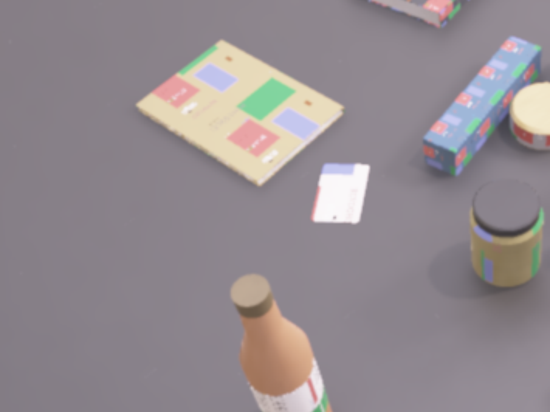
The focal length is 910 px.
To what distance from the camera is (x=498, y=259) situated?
2.954 ft

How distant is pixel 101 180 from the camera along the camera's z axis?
45.47 inches

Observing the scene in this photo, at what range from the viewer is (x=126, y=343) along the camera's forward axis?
3.255ft

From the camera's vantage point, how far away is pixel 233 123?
3.816 ft

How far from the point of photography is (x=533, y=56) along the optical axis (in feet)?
3.596

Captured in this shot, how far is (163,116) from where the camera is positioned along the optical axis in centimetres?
119.3

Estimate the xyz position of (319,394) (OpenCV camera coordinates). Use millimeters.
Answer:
(40, 169, 820)

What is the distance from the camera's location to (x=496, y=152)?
1.063 meters

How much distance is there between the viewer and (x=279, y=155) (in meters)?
1.113
